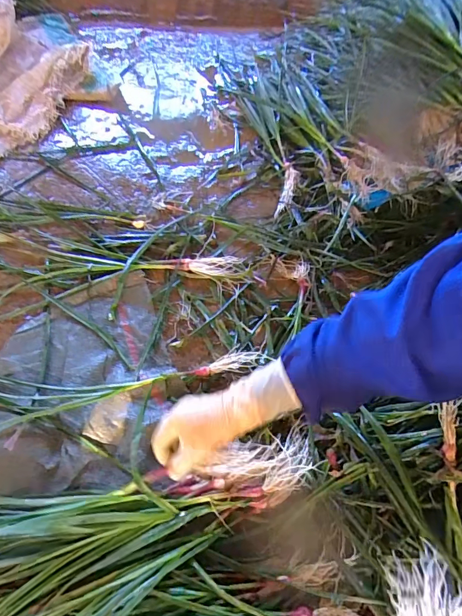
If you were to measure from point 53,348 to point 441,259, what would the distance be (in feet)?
1.809

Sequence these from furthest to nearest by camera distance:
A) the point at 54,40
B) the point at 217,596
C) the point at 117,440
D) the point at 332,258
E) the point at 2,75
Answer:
the point at 54,40 > the point at 2,75 > the point at 332,258 > the point at 117,440 > the point at 217,596

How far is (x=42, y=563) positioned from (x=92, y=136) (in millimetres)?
801

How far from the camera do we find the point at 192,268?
712 millimetres

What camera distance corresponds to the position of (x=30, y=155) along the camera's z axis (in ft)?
2.822

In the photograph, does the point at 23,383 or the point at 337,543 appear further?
the point at 23,383

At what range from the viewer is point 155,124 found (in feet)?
3.023

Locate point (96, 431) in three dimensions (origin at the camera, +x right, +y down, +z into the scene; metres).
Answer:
(-0.188, 0.173, 0.562)

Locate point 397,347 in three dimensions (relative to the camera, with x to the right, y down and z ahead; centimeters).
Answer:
(15.1, 3.6, 36.7)

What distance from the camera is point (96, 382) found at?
1.987ft

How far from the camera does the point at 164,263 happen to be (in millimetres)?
710

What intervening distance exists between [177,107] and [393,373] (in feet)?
2.691

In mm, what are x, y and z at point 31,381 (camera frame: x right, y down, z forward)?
(-297, 110, 599)

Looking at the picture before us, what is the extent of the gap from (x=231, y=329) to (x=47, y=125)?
63.3cm

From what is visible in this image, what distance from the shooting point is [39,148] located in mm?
865

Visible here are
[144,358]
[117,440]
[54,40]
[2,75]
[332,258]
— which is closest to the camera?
[117,440]

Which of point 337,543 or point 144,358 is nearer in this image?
point 337,543

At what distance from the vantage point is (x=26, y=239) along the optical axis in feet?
2.438

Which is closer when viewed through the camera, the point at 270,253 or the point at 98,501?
the point at 98,501

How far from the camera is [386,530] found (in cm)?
48.0

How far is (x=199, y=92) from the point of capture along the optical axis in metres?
0.963

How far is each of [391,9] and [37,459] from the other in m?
0.973

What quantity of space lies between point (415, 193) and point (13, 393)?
72.1cm
